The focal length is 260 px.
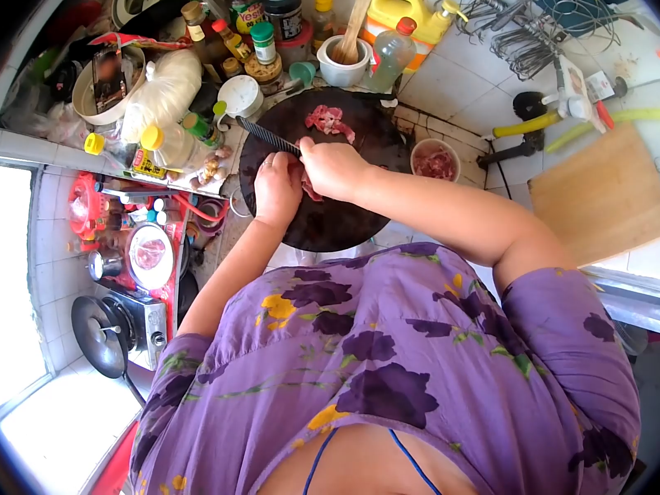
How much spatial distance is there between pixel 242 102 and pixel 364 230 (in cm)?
32.7

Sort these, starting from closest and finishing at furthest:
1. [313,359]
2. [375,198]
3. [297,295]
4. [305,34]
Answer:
[313,359] → [297,295] → [375,198] → [305,34]

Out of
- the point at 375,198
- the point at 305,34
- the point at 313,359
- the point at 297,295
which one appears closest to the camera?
the point at 313,359

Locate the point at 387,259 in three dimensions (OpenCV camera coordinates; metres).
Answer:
(0.061, 0.013, 0.267)

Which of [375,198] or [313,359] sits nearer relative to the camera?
[313,359]

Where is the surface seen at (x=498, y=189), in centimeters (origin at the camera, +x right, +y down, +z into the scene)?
(57.4, -19.8, 71.1)

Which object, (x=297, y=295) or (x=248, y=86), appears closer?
(x=297, y=295)

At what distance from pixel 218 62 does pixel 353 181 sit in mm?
376

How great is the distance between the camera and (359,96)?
0.48 meters

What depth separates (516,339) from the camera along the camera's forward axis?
14.3cm

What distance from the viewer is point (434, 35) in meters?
0.31

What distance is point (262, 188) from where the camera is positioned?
0.38 metres

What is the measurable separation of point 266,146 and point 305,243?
0.638 feet

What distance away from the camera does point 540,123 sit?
284 millimetres

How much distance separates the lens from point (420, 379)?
0.475ft

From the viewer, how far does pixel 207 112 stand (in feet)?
1.24

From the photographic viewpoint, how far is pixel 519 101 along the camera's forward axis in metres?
0.43

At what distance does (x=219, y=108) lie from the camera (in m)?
0.38

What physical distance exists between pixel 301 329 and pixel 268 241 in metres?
0.20

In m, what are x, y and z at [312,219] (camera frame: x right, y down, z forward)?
(-0.032, -0.051, 0.459)

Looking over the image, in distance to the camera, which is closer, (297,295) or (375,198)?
(297,295)

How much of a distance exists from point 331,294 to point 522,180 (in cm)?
69.2

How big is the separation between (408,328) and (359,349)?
4.0 cm
